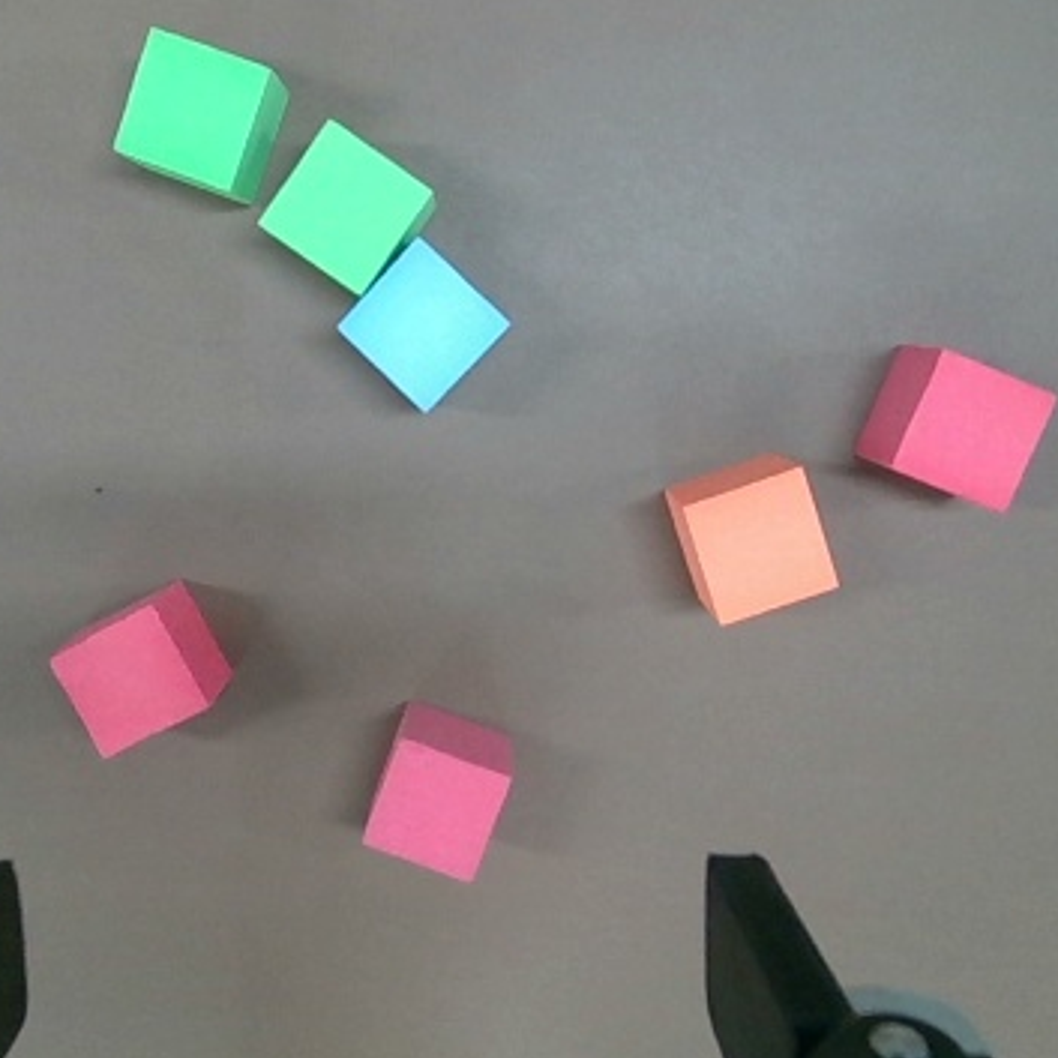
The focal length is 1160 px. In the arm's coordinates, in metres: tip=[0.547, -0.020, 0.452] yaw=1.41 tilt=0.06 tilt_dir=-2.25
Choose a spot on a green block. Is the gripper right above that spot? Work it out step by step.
Green block: pixel (205, 109)
Where the gripper would land: (454, 493)
Offset right in the image ≈ -0.113 m
Offset up in the image ≈ 0.189 m
Image right, in the arm's axes = (cos(yaw), sin(yaw)) = (cos(1.41), sin(1.41)) = (0.160, 0.987)
Image up, in the arm's axes = (-sin(yaw), cos(yaw)) = (-0.987, 0.160)
Move = offset right × image right + offset up × image up = -0.113 × (0.160, 0.987) + 0.189 × (-0.987, 0.160) = (-0.205, -0.081) m
Goal = tip + move = (0.547, -0.020) + (-0.205, -0.081) = (0.342, -0.101) m
Distance to move = √((-0.205)² + (-0.081)²) = 0.220 m
Lined up (within 0.02 m)? 0.220 ≥ 0.02, so no
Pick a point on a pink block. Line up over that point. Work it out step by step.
Pink block: pixel (451, 765)
Where the gripper would land: (454, 493)
Offset right in the image ≈ -0.002 m
Offset up in the image ≈ -0.127 m
Image right, in the arm's axes = (cos(yaw), sin(yaw)) = (cos(1.41), sin(1.41)) = (0.160, 0.987)
Image up, in the arm's axes = (-sin(yaw), cos(yaw)) = (-0.987, 0.160)
Move = offset right × image right + offset up × image up = -0.002 × (0.160, 0.987) + (-0.127) × (-0.987, 0.160) = (0.125, -0.022) m
Goal = tip + move = (0.547, -0.020) + (0.125, -0.022) = (0.672, -0.042) m
Distance to move = √(0.125² + (-0.022)²) = 0.127 m
Lined up before moving (within 0.02 m)? 0.127 ≥ 0.02, so no
